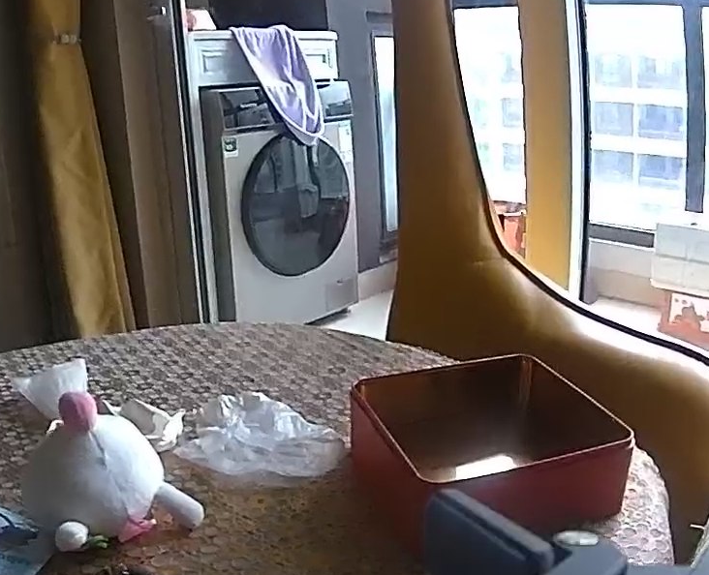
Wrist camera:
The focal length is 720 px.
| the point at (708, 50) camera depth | 2.29 m. |
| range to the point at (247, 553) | 0.48 m. |
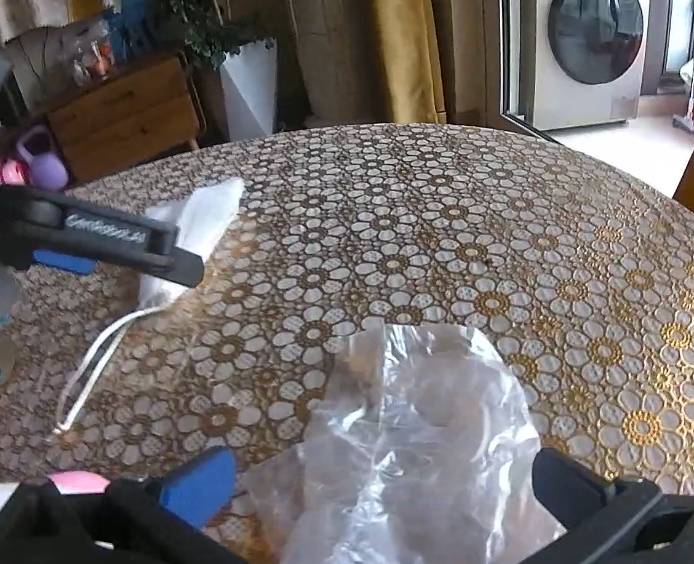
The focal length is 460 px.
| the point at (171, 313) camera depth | 0.27 m. |
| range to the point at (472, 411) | 0.17 m. |
